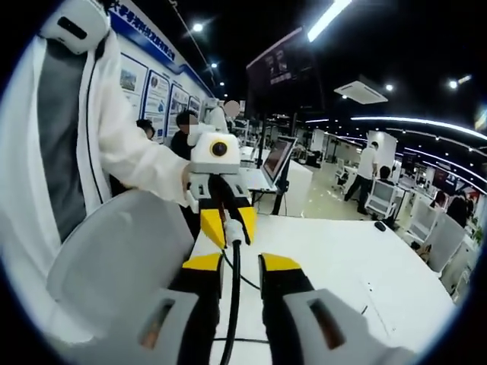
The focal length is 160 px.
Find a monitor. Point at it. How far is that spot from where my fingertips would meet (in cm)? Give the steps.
Where the fingertips would meet: at (247, 256), depth: about 12.5 cm
Monitor: at (279, 155), depth: about 77.3 cm
Forward = object depth - fingertip depth = 77.3 - 12.5 = 64.8 cm
Right of the fingertips: about 17.7 cm
Down from the fingertips: about -20.0 cm
Total distance = sqrt(forward^2 + right^2 + down^2) = sqrt(64.8^2 + 17.7^2 + (-20.0)^2) = 70.1 cm
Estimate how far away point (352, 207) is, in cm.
301.4
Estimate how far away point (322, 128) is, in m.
4.94
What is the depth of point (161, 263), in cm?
34.0
